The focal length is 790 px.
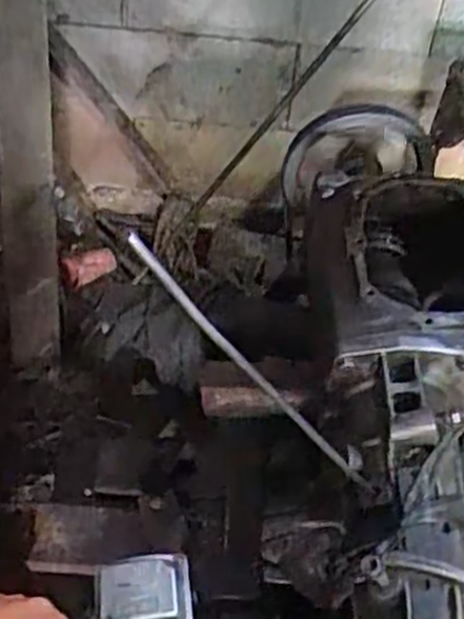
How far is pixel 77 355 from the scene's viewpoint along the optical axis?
1609 millimetres

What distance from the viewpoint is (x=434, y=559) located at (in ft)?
1.931

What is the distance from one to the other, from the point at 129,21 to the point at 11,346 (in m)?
0.678

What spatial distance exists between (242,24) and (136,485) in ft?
2.793

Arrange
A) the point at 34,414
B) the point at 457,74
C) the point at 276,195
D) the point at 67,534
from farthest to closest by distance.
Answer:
1. the point at 276,195
2. the point at 34,414
3. the point at 457,74
4. the point at 67,534

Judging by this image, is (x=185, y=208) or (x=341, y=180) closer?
(x=341, y=180)

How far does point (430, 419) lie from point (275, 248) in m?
1.110

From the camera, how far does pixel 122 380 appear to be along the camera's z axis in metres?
1.593

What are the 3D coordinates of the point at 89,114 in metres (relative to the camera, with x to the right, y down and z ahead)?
(-0.297, -0.405, 1.693)

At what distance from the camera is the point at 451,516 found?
1.995 feet

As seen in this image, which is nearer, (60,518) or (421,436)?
(421,436)

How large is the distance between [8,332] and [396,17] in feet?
3.164

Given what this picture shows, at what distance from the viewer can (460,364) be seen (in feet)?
2.259

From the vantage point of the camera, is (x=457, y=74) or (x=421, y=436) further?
(x=457, y=74)

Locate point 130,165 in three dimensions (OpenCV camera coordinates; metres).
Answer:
(-0.222, -0.313, 1.772)

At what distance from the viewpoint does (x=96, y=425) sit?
5.122 feet

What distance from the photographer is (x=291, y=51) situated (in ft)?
4.991

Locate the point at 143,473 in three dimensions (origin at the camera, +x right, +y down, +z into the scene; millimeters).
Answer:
(-144, 267, 1272)

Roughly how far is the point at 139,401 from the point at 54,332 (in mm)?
224

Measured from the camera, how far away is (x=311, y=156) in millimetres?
959

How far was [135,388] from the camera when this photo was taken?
157.6cm

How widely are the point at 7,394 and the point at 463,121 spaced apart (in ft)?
3.302

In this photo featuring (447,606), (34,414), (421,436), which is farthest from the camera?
(34,414)
